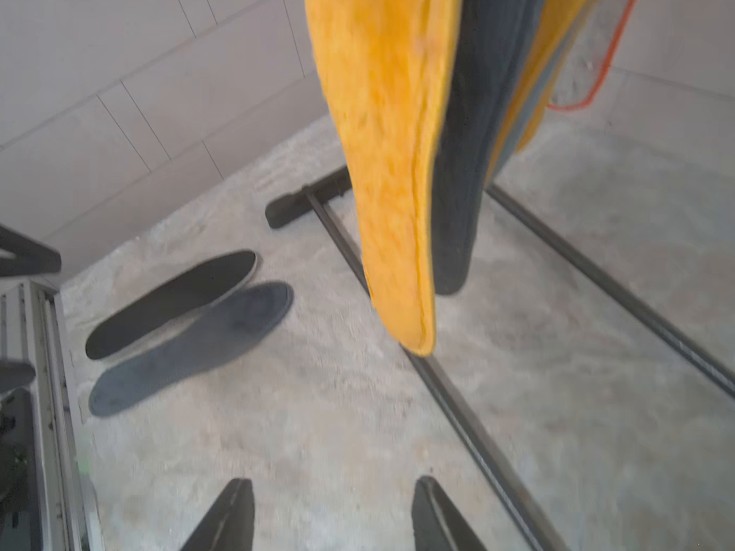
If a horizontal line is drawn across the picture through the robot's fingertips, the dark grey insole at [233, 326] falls above it.
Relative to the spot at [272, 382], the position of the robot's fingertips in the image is lower.
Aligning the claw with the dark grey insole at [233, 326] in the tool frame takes 4.6 inches left and 5.5 inches down.
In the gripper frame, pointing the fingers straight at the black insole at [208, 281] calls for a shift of 6.5 inches left and 4.7 inches down.
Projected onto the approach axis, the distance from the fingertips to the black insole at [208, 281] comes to 14.6 inches.
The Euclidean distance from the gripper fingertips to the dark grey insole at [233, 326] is 13.8 inches.
